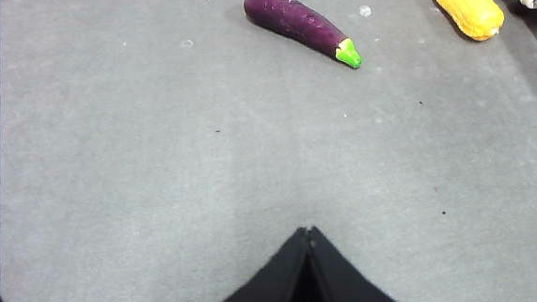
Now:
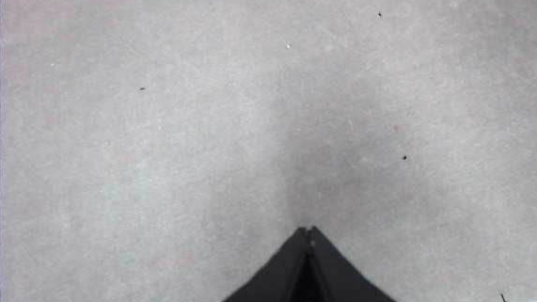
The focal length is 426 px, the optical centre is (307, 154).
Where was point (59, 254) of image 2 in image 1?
[124, 257]
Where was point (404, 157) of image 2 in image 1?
[443, 212]
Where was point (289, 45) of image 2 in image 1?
[345, 115]
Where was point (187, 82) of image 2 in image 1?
[257, 131]
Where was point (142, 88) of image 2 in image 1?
[218, 130]
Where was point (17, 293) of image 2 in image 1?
[76, 288]
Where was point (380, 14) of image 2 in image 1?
[421, 102]
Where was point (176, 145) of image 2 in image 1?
[243, 178]
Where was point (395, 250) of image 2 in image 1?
[436, 288]
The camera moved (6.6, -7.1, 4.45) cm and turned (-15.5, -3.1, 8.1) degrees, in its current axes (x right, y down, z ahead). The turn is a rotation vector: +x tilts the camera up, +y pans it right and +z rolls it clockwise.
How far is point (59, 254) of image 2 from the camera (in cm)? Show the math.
In image 1: (124, 257)
Lens distortion: small
Without the rotation = (124, 257) rotated by (15.5, 3.1, -8.1) degrees = (164, 161)
Disparity in x = 164 - 59 = 105 px
Pixels from centre = 164 - 307 = -143 px
Depth = (focal length · move right - pixels from centre · move ahead) / disparity = (426 · 6.6 - (-143) · 4.45) / 105 = (2811.6 - (-636.35)) / 105 = 3447.95 / 105 = 32.8 cm
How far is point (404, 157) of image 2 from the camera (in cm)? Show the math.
In image 1: (443, 212)
Lens distortion: small
Without the rotation = (443, 212) rotated by (15.5, 3.1, -8.1) degrees = (469, 74)
Disparity in y = 74 - 157 = -83 px
Pixels from centre = 74 - 154 = -80 px
Depth = (focal length · move down - pixels from centre · move ahead) / disparity = (426 · (-7.1) - (-80) · 4.45) / (-83) = (-3024.6 - (-356)) / (-83) = -2668.6 / (-83) = 32.2 cm
